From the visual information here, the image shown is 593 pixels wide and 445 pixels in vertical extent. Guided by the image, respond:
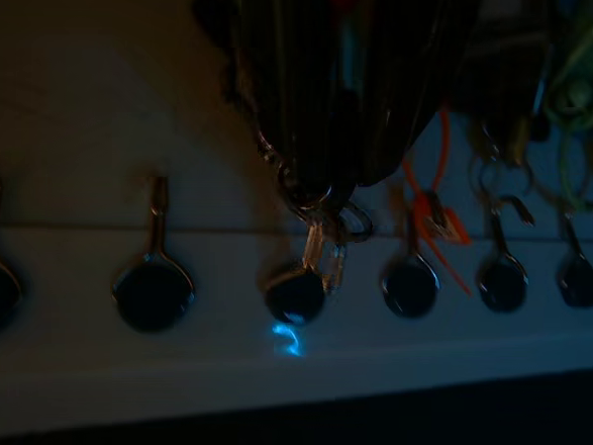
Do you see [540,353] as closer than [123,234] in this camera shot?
No

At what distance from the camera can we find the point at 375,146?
81 millimetres

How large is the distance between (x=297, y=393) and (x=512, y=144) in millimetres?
118

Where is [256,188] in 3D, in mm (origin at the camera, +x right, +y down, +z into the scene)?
(-13, -11, 129)

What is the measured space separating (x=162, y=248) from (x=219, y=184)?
0.026 metres

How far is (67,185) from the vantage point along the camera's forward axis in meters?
0.113

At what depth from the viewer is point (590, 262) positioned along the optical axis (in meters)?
0.171

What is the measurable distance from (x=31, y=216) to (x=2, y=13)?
0.186ft

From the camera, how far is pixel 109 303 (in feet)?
0.369

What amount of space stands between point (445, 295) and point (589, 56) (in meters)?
0.102

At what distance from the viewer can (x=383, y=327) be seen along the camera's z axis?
138mm

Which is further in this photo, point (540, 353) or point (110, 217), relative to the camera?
point (540, 353)

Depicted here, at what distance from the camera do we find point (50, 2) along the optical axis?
0.381 feet

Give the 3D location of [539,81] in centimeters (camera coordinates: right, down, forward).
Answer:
(8.8, -5.1, 14.3)

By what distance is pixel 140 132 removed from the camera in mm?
120

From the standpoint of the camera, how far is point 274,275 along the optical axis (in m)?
0.128

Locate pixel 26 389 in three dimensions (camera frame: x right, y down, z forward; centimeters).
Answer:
(-7.1, 4.4, 10.4)

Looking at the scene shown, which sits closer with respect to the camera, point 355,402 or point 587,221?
point 355,402

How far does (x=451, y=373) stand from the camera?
0.144 metres

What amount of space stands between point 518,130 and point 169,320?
0.452 feet
